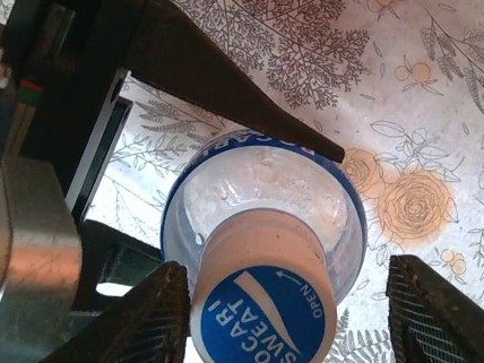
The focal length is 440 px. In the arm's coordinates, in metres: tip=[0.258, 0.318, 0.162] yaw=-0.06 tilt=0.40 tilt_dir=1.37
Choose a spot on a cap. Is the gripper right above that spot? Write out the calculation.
Cap: at (264, 304)
Where the gripper would land: (289, 280)
Error right in the image ≈ -0.006 m
Error up in the image ≈ -0.002 m
Image right, in the arm's axes = (cos(yaw), sin(yaw)) = (cos(-0.06), sin(-0.06)) = (0.998, -0.060)
Image up, in the arm's axes = (-sin(yaw), cos(yaw)) = (0.060, 0.998)
Move = error right * image right + error up * image up = -0.006 * (0.998, -0.060) + (-0.002) * (0.060, 0.998) = (-0.006, -0.002) m
Target = tip + move = (0.258, 0.318) + (-0.006, -0.002) = (0.252, 0.316) m
Length of the move = sqrt((-0.006)^2 + (-0.002)^2) = 0.006 m
Lined up (within 0.02 m)? 0.006 < 0.02, so yes
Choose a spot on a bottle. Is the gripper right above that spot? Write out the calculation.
Bottle: at (264, 218)
Where the gripper would land: (289, 280)
Error right in the image ≈ -0.006 m
Error up in the image ≈ 0.010 m
Image right, in the arm's axes = (cos(yaw), sin(yaw)) = (cos(-0.06), sin(-0.06)) = (0.998, -0.060)
Image up, in the arm's axes = (-sin(yaw), cos(yaw)) = (0.060, 0.998)
Move = error right * image right + error up * image up = -0.006 * (0.998, -0.060) + 0.010 * (0.060, 0.998) = (-0.005, 0.010) m
Target = tip + move = (0.258, 0.318) + (-0.005, 0.010) = (0.253, 0.328) m
Length of the move = sqrt((-0.005)^2 + 0.010^2) = 0.011 m
Lined up (within 0.02 m)? 0.011 < 0.02, so yes
